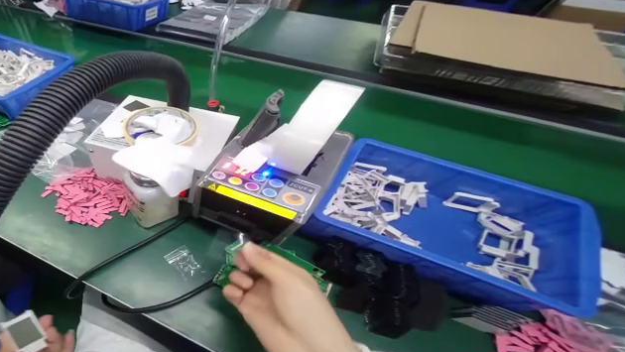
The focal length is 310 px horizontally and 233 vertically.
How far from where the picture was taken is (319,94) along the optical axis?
268mm

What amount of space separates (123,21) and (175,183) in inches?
27.33

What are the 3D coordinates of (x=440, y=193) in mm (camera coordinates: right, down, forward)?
(149, 32, 542)

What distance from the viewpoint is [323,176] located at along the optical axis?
33.5 cm

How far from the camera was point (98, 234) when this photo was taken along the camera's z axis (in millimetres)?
319

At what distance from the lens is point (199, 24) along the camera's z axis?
75.9 centimetres

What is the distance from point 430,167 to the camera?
51.8 centimetres

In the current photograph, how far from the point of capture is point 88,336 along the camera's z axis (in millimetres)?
354

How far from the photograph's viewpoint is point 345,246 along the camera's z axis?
414mm

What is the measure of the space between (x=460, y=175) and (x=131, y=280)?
0.439m

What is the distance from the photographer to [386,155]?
1.679 ft

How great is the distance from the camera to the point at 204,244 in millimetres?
370

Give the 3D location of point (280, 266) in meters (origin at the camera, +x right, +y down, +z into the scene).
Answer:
(-0.022, 0.096, 0.264)

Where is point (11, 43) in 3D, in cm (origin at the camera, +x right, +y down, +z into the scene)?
(-54.3, -36.3, 44.0)
